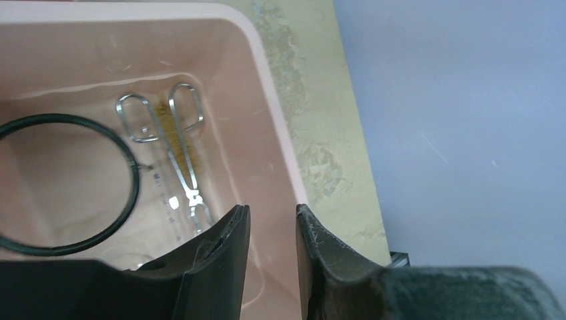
Keeping the gripper fixed, to line up with it the pink bin @ (253, 154) would have to be pushed in this view to the right.
The brown brush @ (175, 136) is out of line with the gripper, and to fix that it must be moved in the image to the right.
